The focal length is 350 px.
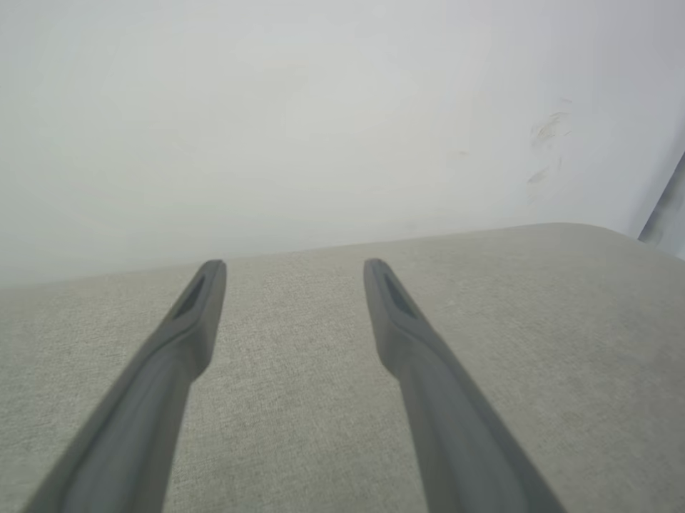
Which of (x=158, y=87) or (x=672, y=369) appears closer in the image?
(x=672, y=369)

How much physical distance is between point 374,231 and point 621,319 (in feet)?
1.204

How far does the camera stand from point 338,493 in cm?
16.9

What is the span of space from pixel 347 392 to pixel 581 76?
72.1 cm

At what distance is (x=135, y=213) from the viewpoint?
1.441 feet

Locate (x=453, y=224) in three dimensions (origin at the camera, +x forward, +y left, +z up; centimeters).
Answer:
(69.2, -21.0, 6.2)

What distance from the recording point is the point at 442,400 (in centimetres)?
6.7

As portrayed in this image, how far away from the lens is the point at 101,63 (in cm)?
35.0

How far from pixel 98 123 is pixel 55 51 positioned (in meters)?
0.081

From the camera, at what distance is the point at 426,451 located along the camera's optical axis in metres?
0.067

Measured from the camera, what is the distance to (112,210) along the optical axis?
0.425m

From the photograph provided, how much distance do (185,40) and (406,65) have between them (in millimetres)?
300

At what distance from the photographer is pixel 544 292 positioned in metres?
0.351

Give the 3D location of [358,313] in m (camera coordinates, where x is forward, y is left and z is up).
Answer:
(0.294, -0.013, -0.046)

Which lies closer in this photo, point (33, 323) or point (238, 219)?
point (33, 323)

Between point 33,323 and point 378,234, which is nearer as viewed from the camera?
point 33,323

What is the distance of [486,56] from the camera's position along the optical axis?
548mm

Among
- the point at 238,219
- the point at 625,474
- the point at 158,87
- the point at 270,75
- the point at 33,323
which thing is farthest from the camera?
the point at 238,219

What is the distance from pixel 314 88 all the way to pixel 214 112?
13.7 cm

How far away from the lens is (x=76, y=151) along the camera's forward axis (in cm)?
37.8

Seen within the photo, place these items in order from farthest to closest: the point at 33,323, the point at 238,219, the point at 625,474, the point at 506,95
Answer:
1. the point at 506,95
2. the point at 238,219
3. the point at 33,323
4. the point at 625,474

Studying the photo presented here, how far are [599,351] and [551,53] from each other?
0.537m

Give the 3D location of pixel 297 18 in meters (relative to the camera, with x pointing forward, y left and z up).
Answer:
(0.413, 0.055, 0.293)
